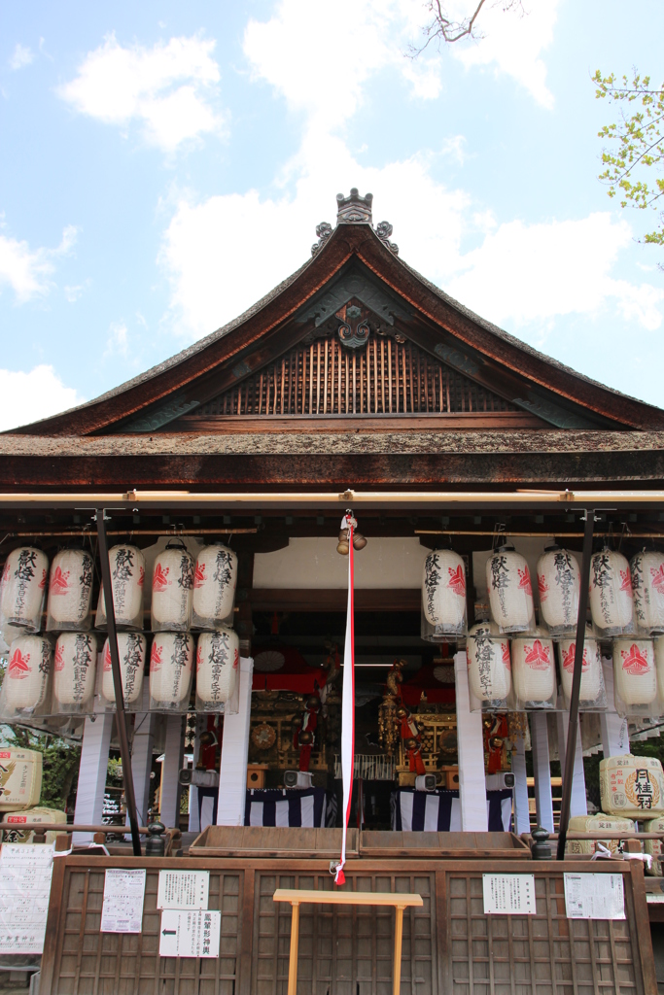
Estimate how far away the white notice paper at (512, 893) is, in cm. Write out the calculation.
Edge pixels: (482, 893), (535, 893)
Physical size ≈ 35.2 cm
Size in the image = 535 - 482 = 53 px
Focal length ≈ 720 px
Depth = focal length * physical size / size in the image = 720 * 35.2 / 53 = 478.2 cm
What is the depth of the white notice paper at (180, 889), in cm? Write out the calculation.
Edge pixels: (157, 889), (208, 889)
Physical size ≈ 35.0 cm
Size in the image = 208 - 157 = 51 px
Depth = focal length * physical size / size in the image = 720 * 35.0 / 51 = 494.1 cm
